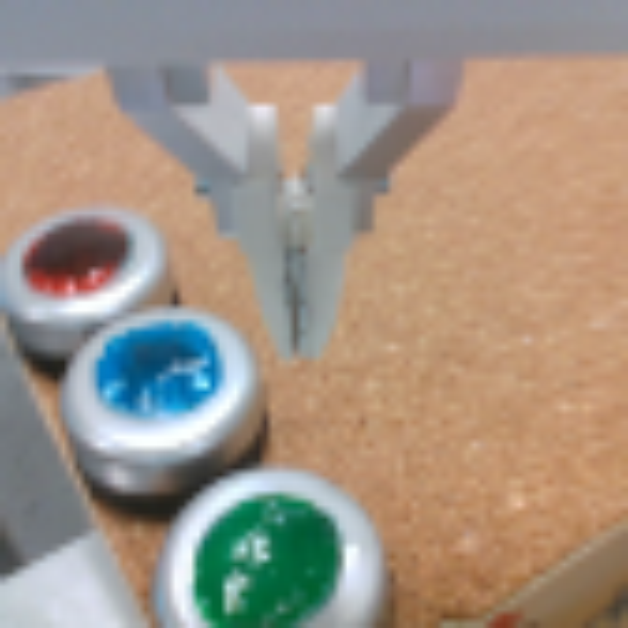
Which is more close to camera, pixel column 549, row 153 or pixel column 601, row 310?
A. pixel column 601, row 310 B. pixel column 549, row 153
A.
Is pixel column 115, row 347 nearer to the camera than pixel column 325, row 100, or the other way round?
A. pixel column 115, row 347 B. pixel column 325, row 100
A.
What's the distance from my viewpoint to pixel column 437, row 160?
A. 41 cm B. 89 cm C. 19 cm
A.
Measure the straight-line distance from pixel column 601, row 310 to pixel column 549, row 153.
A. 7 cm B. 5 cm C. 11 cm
C.
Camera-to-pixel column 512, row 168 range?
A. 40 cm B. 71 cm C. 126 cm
A.
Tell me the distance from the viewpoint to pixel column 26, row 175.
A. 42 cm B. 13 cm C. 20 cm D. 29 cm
A.
